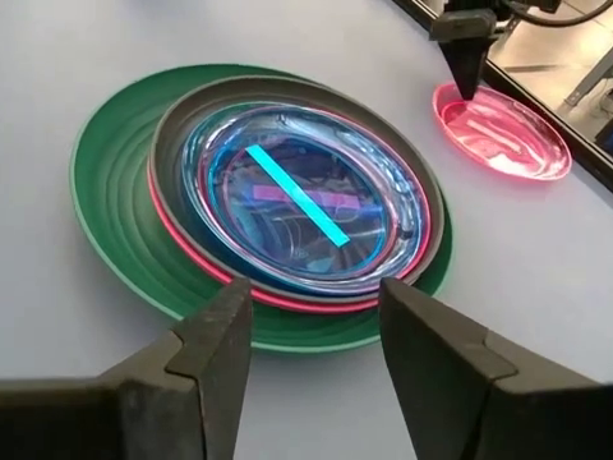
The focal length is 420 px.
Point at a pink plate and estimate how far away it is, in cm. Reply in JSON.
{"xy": [497, 129], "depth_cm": 46.8}
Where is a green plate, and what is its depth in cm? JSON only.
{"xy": [139, 251], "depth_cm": 23.7}
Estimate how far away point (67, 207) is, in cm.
27.0
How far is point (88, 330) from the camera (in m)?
0.226
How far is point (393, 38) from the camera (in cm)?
56.5
